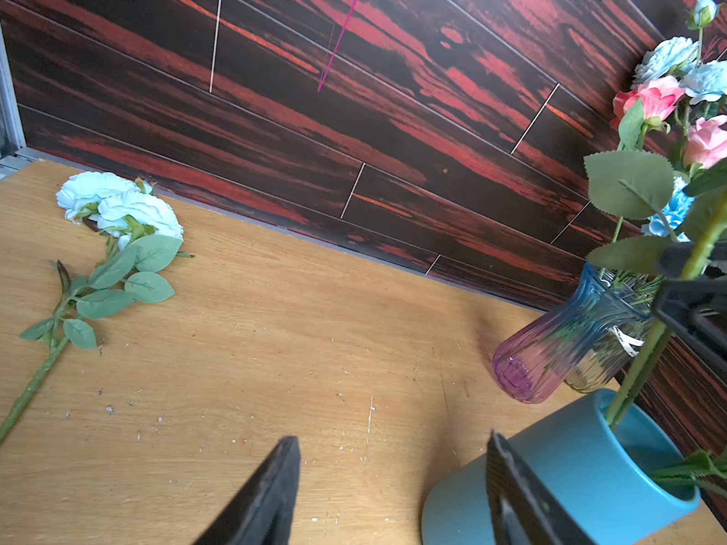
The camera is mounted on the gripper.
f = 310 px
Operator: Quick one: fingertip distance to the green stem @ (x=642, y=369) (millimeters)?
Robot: Approximately 178 mm.
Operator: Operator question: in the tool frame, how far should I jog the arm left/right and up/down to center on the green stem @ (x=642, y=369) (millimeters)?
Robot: Right: 154 mm / down: 42 mm.
